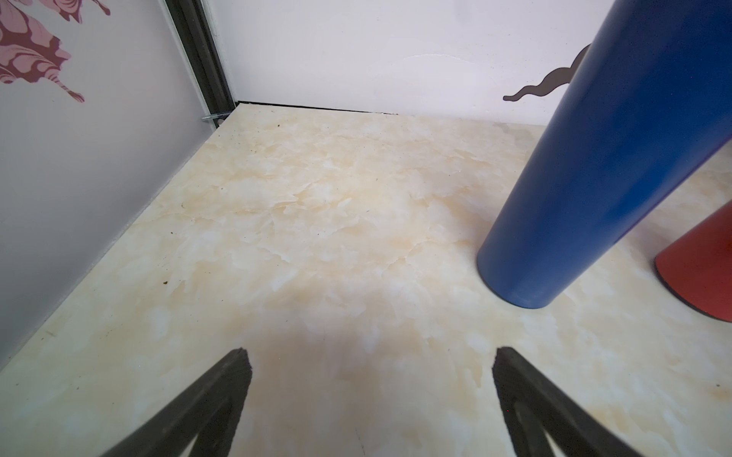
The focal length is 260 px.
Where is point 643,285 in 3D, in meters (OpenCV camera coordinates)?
(0.232, 0.052, 0.215)

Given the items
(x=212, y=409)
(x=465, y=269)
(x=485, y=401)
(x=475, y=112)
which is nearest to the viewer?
(x=212, y=409)

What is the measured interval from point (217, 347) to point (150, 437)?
129 millimetres

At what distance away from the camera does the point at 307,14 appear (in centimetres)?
35.0

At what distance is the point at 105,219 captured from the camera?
272mm

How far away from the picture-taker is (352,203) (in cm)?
26.3

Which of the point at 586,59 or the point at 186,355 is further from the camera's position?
the point at 186,355

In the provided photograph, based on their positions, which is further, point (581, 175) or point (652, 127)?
point (581, 175)

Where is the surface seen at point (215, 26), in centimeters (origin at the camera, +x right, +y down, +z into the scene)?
(-21.9, -25.8, 36.6)

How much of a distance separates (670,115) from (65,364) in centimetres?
32.9

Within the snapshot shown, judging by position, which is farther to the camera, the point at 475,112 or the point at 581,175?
the point at 475,112

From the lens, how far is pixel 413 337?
0.178 meters

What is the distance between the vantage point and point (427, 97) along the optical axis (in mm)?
409

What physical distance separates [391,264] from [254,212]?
14.0 cm

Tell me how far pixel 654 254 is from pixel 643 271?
0.031 metres

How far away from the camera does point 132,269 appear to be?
7.93 inches

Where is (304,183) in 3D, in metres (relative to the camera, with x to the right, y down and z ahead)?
(-0.069, -0.036, 0.278)

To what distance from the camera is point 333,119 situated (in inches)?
14.80

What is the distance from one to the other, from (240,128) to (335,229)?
0.219 metres

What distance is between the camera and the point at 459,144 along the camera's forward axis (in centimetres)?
34.6

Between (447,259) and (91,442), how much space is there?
0.802 ft

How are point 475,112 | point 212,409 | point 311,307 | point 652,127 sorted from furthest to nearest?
point 475,112, point 311,307, point 652,127, point 212,409

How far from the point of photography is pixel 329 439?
0.460ft
